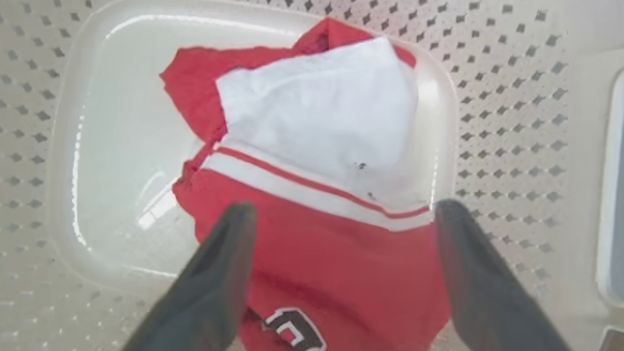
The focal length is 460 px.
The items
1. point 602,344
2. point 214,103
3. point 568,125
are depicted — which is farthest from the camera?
point 214,103

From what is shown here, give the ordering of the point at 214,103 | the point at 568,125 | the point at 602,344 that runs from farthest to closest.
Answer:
1. the point at 214,103
2. the point at 568,125
3. the point at 602,344

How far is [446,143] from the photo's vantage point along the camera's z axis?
0.309 meters

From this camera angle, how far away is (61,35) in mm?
278

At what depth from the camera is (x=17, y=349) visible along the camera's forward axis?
0.206 metres

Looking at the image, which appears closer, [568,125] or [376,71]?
[568,125]

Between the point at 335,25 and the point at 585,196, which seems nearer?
the point at 585,196

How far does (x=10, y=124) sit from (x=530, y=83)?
0.900 feet

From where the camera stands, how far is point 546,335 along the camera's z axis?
0.065 metres

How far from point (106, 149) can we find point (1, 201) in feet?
0.210

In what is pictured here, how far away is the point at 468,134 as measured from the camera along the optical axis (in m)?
0.290

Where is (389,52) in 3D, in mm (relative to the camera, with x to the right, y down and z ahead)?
(44, -70, 263)

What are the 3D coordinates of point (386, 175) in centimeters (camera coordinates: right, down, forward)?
(4.4, 0.0, 27.1)

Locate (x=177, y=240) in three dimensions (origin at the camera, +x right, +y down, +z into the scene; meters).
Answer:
(-0.085, 0.041, 0.300)

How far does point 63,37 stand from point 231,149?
131mm

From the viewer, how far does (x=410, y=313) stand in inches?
8.65

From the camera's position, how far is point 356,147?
258 mm

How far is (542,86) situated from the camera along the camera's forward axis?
22.5cm

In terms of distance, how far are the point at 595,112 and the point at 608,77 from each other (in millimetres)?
16

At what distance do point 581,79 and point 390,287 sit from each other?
0.435 feet

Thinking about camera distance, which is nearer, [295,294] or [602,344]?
[602,344]

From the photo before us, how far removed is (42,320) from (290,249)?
0.427ft

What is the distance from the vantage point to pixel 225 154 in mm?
233
